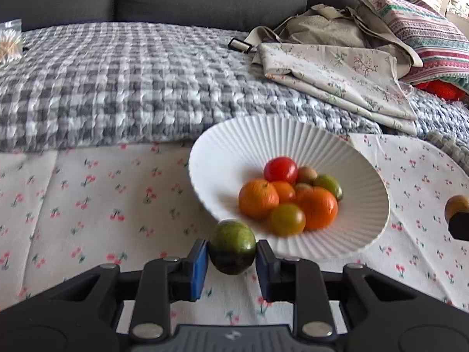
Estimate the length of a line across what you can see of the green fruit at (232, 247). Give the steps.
True size ~ 2.8 cm
Endpoints: (220, 272), (244, 224)
Apparent size = sqrt((244 - 220)**2 + (272 - 224)**2) = 54 px
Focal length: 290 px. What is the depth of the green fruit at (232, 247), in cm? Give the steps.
Depth = focal length * true size / apparent size = 290 * 2.8 / 54 = 15.0 cm
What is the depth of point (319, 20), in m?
0.663
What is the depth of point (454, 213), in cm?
14.9
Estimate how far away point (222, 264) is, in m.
0.142
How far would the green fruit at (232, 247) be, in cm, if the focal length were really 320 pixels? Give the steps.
Depth = focal length * true size / apparent size = 320 * 2.8 / 54 = 16.6 cm
